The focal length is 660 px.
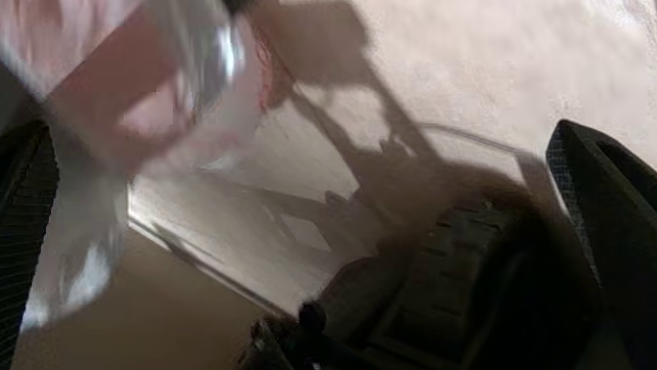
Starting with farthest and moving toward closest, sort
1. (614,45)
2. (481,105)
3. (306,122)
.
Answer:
(306,122) > (481,105) > (614,45)

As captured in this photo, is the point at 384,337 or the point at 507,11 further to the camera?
the point at 384,337

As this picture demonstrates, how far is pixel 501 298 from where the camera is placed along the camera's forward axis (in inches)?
19.41

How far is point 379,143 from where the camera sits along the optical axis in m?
0.596

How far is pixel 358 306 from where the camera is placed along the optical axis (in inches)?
22.89

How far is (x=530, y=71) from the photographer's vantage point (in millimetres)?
424

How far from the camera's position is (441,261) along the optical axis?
0.505m

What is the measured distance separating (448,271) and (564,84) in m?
0.160

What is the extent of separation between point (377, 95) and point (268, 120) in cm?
18.0

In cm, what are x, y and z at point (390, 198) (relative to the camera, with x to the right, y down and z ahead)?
(5.8, 1.3, 66.7)

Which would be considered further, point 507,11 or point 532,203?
point 532,203

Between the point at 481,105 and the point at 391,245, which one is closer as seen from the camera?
the point at 481,105

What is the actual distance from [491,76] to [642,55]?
0.096m

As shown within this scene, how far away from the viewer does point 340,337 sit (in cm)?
53.4

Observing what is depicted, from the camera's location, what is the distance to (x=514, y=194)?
54.5 cm

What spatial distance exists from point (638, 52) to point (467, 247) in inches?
7.34

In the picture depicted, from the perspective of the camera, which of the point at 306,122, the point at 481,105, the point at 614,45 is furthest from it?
the point at 306,122

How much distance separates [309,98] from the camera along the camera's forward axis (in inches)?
23.69

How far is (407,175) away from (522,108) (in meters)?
0.172

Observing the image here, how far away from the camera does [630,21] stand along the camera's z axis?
1.176 feet

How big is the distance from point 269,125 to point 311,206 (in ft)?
0.498

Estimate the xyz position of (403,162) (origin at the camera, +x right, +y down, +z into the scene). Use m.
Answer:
(0.063, -0.021, 0.599)

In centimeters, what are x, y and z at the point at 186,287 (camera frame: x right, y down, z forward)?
(-29.8, 21.2, 134.2)
